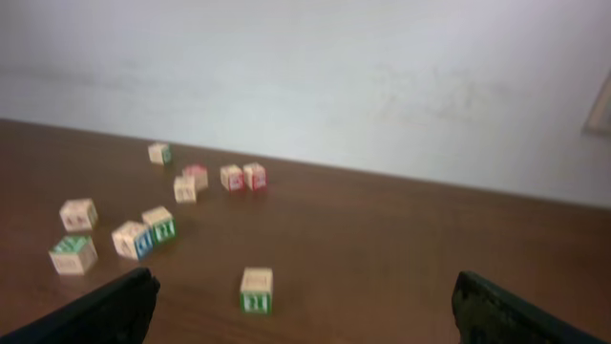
Is the green-faced cube located at (258, 278) more than 6 centimetres in width?
Answer: no
What is the length of the green-faced cube located at (258, 278) at its widest or tallest, whichever is longer?
Answer: approximately 4.4 centimetres
The pale-wood lettered cube located at (73, 253) from the green-faced cube located at (258, 278), distance?
Answer: approximately 20.9 centimetres
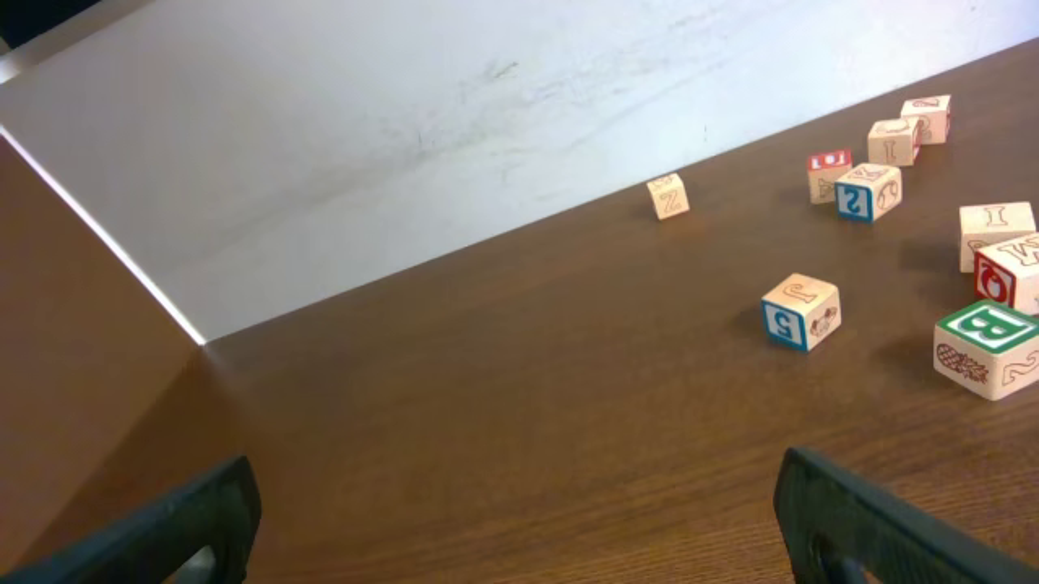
Is the pale-wood lettered cube located at (802, 300) more than 2.3 centimetres in width?
Answer: yes
The pale-wood lettered cube located at (802, 300) from the pale-wood block located at (932, 107), distance?
Answer: approximately 26.3 centimetres
